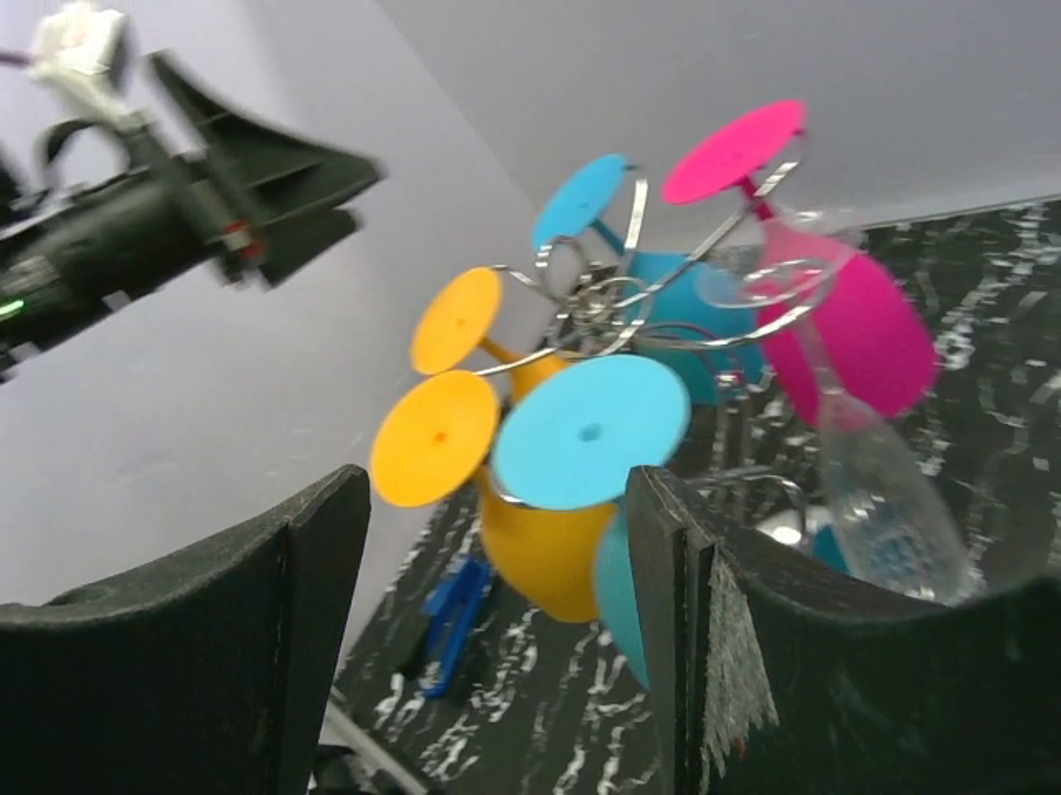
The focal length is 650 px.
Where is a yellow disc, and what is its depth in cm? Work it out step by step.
Position in the image: (433, 439)
Endpoints: (380, 493), (489, 385)
Apparent size = √((489 − 380)² + (493 − 385)²) = 153 px
Actual size ≈ 7.5 cm
Depth = focal length × actual size / apparent size = 650 × 7.5 / 153 = 31.9 cm
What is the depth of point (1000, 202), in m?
0.629
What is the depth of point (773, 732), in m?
0.068
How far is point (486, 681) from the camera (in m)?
0.647
